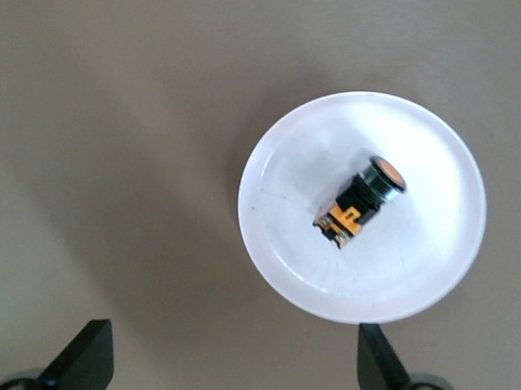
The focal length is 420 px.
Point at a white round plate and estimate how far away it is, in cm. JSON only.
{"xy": [414, 251], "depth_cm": 33.2}
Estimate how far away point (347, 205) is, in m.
0.30
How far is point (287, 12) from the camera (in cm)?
31.3
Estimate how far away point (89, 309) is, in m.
0.41
